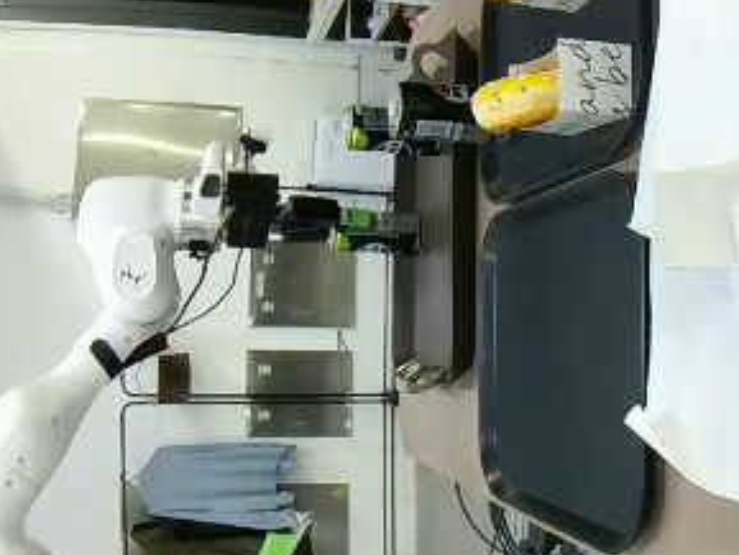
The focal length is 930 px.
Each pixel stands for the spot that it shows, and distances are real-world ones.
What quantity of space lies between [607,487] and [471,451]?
1.079 feet

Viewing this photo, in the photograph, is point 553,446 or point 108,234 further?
point 108,234

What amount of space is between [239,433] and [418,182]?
236.8 centimetres

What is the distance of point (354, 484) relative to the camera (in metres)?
3.40

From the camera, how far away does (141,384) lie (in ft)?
10.91

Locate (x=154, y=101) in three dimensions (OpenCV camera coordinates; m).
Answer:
(-0.822, -0.654, 3.400)

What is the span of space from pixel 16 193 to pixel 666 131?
319.4cm

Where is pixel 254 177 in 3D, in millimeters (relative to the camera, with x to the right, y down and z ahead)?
(-139, -118, 1100)

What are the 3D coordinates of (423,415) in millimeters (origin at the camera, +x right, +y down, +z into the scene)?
(66, 174, 1163)

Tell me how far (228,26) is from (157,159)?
57.8 cm

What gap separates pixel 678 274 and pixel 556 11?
0.34 metres

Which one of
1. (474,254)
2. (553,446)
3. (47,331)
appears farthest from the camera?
(47,331)

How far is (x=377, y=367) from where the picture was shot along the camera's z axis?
345.4 cm

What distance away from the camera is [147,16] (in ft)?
11.23

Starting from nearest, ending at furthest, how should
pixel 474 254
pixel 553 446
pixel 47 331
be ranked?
pixel 553 446 < pixel 474 254 < pixel 47 331

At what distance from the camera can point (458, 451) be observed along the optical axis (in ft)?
3.27

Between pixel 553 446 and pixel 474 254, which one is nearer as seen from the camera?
pixel 553 446

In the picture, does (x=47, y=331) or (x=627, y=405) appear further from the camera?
(x=47, y=331)

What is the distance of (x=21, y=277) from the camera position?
3303mm

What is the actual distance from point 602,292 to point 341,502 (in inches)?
112.70

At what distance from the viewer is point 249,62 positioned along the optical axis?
3.46m

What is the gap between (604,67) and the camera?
1.952 ft

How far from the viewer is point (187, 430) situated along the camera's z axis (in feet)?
11.03
